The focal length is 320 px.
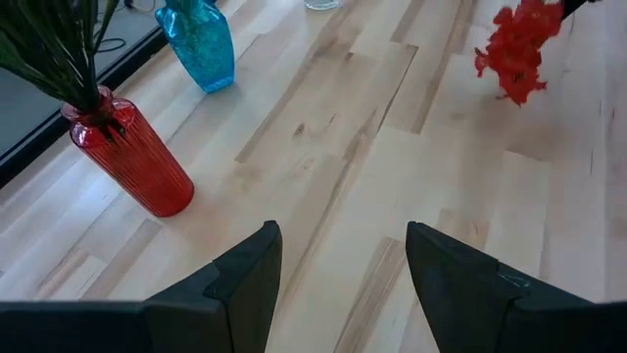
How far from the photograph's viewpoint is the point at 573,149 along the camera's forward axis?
1.065 ft

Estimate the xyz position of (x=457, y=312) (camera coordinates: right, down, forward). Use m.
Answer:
(0.034, 0.032, 0.075)

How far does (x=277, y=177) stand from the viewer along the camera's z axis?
33.3cm

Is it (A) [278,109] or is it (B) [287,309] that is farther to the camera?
(A) [278,109]

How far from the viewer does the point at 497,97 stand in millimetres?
373

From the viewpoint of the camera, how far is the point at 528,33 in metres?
0.30

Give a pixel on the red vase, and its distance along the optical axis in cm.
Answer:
(132, 156), 24.7 cm

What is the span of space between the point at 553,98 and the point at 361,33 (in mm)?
260

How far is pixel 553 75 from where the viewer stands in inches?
15.27

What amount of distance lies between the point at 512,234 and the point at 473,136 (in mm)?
115

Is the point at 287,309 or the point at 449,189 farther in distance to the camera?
the point at 449,189

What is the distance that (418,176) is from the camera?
320 millimetres

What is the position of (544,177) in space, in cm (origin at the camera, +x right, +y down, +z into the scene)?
(22.4, -0.1, 30.9)

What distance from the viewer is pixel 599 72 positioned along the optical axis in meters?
0.39

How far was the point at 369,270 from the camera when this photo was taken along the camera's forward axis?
27.3cm

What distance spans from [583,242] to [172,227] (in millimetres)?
374

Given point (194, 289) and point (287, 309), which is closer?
point (194, 289)

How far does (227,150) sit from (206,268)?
0.992ft
